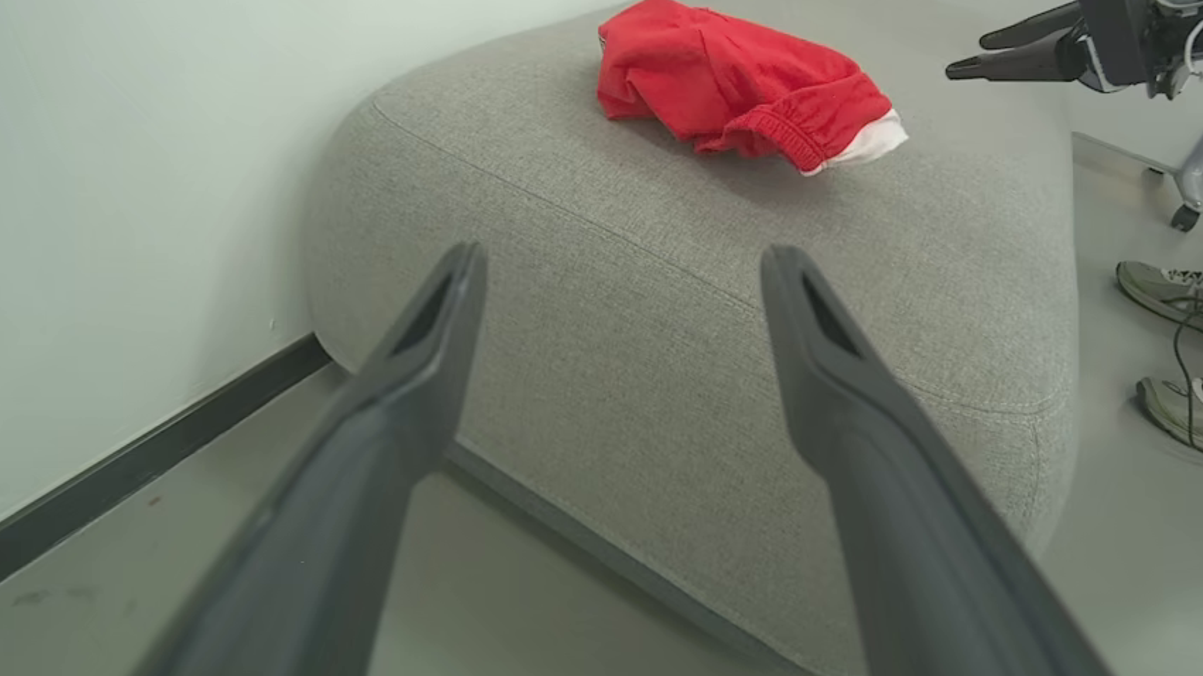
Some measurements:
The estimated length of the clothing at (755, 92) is 20.2cm.
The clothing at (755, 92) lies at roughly 42.7cm from the camera.
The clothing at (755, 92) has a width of 8.5cm.
